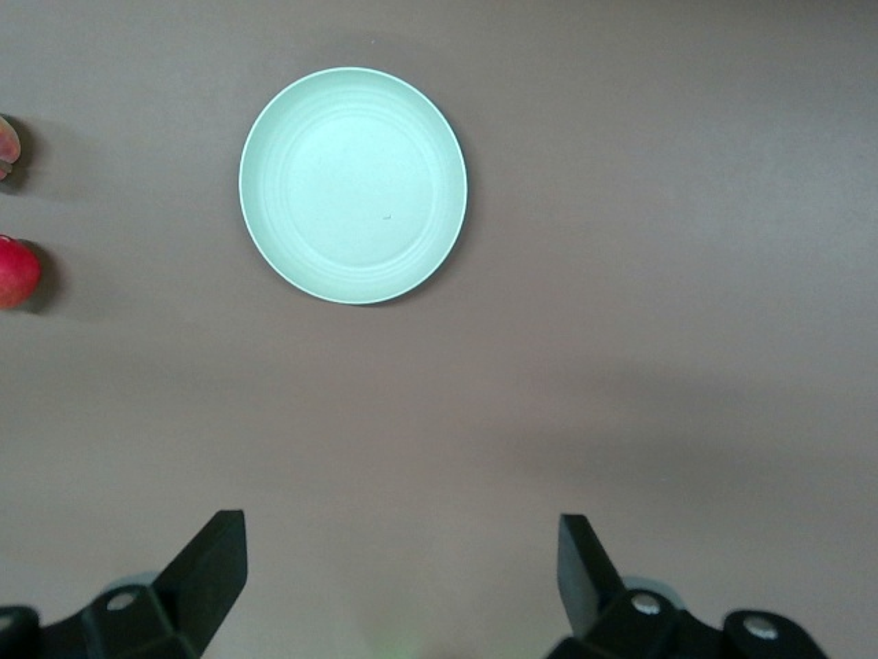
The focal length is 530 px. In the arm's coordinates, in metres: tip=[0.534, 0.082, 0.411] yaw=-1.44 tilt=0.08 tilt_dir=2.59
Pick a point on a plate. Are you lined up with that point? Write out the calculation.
Plate: at (351, 181)
Where the gripper would land: (448, 317)
Error right in the image ≈ -0.097 m
Error up in the image ≈ 0.143 m
Image right, in the arm's axes = (cos(yaw), sin(yaw)) = (cos(-1.44), sin(-1.44)) = (0.130, -0.991)
Image up, in the arm's axes = (-sin(yaw), cos(yaw)) = (0.991, 0.130)
Move = error right * image right + error up * image up = -0.097 * (0.130, -0.991) + 0.143 * (0.991, 0.130) = (0.129, 0.115) m
New position = tip + move = (0.534, 0.082) + (0.129, 0.115) = (0.663, 0.197) m
Distance to move = sqrt(0.129^2 + 0.115^2) = 0.173 m
Lined up (within 0.02 m)? 0.173 >= 0.02, so no
